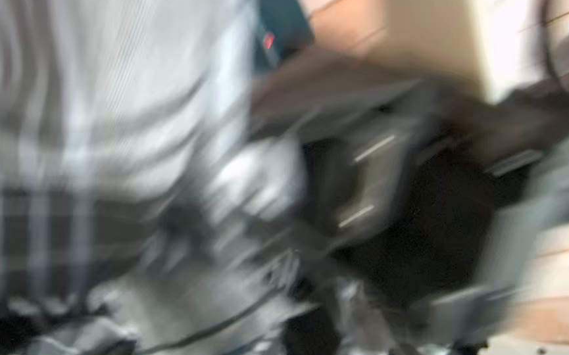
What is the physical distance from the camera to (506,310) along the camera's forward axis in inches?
5.41

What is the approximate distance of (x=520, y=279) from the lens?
13.1cm

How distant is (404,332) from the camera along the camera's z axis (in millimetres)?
124

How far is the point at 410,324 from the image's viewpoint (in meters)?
0.12
